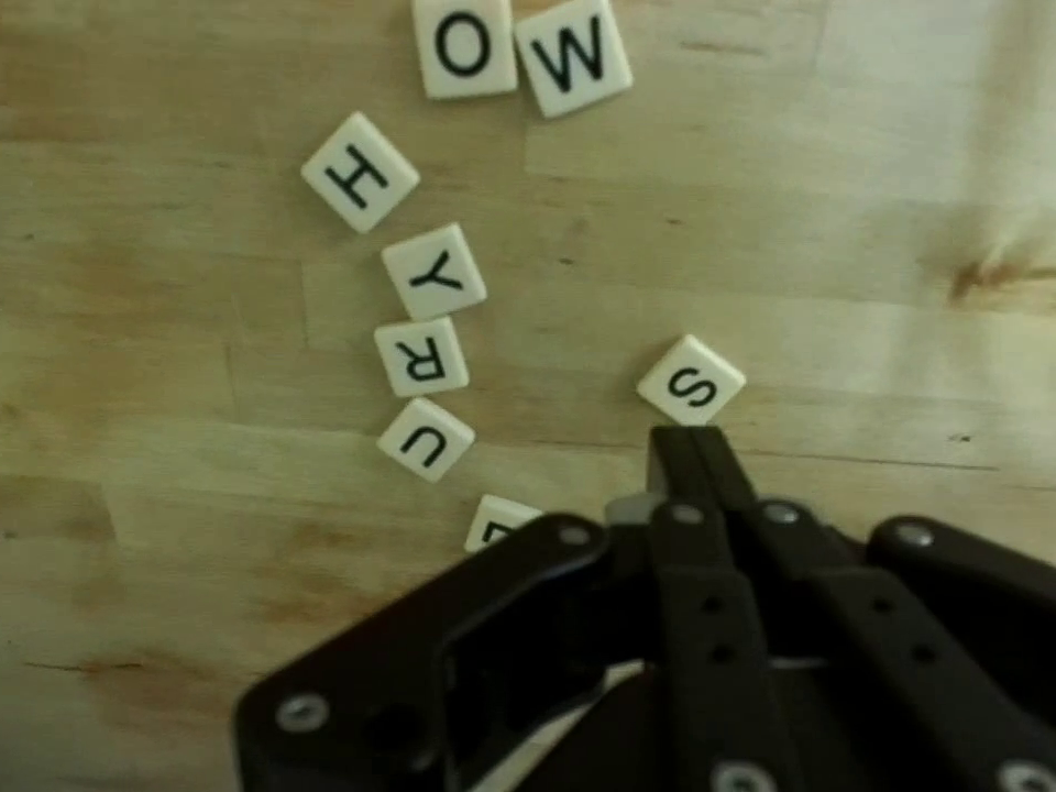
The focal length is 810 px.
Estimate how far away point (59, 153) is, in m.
0.180
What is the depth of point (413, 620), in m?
0.100
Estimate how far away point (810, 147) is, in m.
0.166
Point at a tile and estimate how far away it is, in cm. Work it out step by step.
Position in the image: (567, 36)
Edge pixels: (527, 72), (621, 37)
Span in the image = √((621 − 527)² + (72 − 37)²) = 100 px
Physical span ≈ 1.9 cm
Distance from the camera = focal length × physical span / span in the image = 810 × 1.9 / 100 = 15.4 cm
